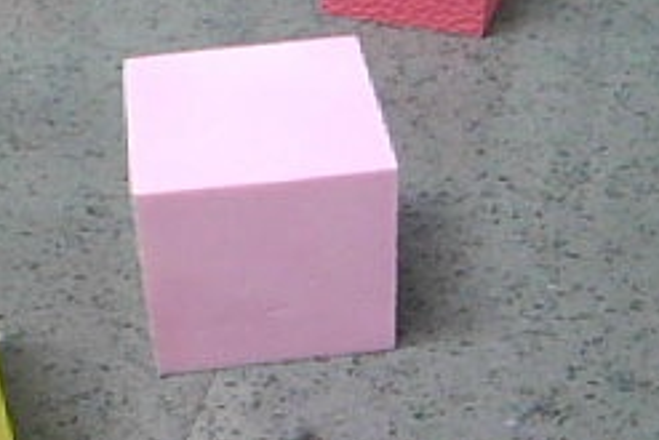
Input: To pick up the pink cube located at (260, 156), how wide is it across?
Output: about 6.1 cm
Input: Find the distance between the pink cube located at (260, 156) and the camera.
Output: about 30.9 cm
